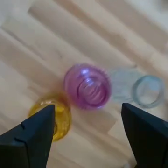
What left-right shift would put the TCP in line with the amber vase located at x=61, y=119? Estimate: 27 millimetres left.
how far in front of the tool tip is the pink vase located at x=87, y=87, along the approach 64 millimetres from the fingertips.
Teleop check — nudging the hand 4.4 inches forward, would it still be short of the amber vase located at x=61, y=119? No.
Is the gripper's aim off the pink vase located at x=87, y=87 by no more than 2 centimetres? Yes.
